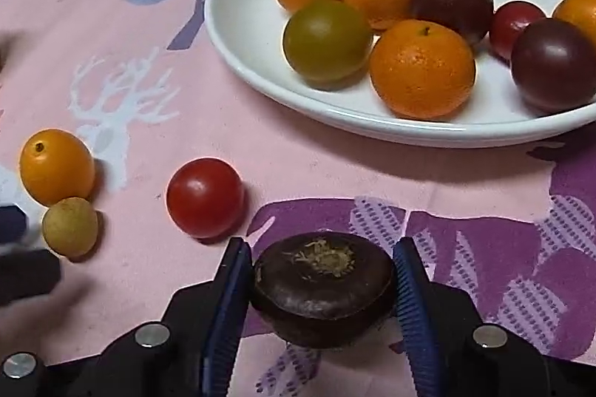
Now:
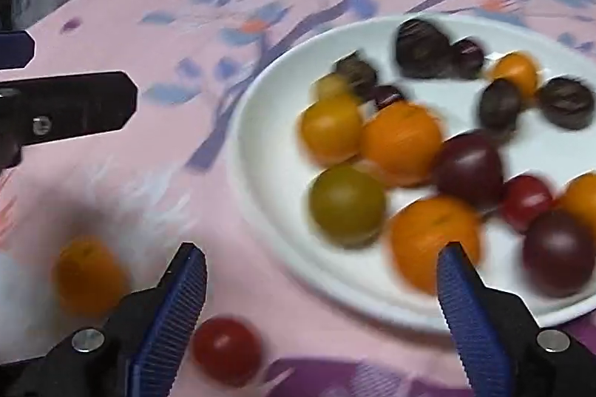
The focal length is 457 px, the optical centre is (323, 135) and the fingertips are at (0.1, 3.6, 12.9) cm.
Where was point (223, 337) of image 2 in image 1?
[201, 176]
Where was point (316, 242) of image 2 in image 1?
[301, 82]
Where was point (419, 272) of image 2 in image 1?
[406, 88]
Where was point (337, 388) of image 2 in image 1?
[331, 229]
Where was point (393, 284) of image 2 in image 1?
[384, 112]
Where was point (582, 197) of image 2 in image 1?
[575, 9]
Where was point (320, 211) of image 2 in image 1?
[296, 43]
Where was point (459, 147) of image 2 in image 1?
out of view
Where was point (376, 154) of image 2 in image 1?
out of view
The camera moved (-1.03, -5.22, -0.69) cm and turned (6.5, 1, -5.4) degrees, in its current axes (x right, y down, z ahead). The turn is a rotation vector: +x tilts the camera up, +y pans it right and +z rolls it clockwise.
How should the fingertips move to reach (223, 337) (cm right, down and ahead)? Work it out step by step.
Same point in image 1: (201, 176)
Lens distortion: too large to triangulate
Depth ~ 16.8 cm
Right of the camera ~ -4.0 cm
Down from the camera ~ 8.1 cm
Offset = (right, down, depth) - fingertips = (-4.0, 8.1, 16.8) - (0.1, 3.6, 12.9) = (-4.1, 4.5, 3.9) cm
Would closing now pinch that exact spot? no
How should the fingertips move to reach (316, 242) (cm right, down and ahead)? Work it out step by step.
Same point in image 1: (301, 82)
Lens distortion: small
With the camera's turn undone = (301, 82) rotated by (-6.5, -1, 5.4) degrees = (296, 132)
Parallax in y = 132 - 242 = -110 px
Pixels from centre = 132 - 135 = -3 px
Depth = (focal length * move down - pixels from centre * move ahead) / parallax = (457 * (-5.22) - (-3) * (-0.69)) / (-110) = (-2385.54 - 2.07) / (-110) = -2387.61 / (-110) = 21.7 cm
Right of the camera = (x - centre x) * depth / focal length = (316 - 323) * 21.7 / 457 = -0.3 cm
Down from the camera = (y - centre y) * depth / focal length = (242 - 135) * 21.7 / 457 = 5.1 cm
Offset = (right, down, depth) - fingertips = (-0.3, 5.1, 21.7) - (0.1, 3.6, 12.9) = (-0.4, 1.5, 8.8) cm
Would closing now pinch that exact spot? no
